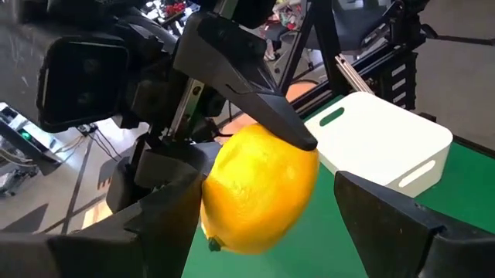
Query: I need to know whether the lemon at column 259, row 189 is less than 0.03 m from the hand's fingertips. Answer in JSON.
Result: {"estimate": true}
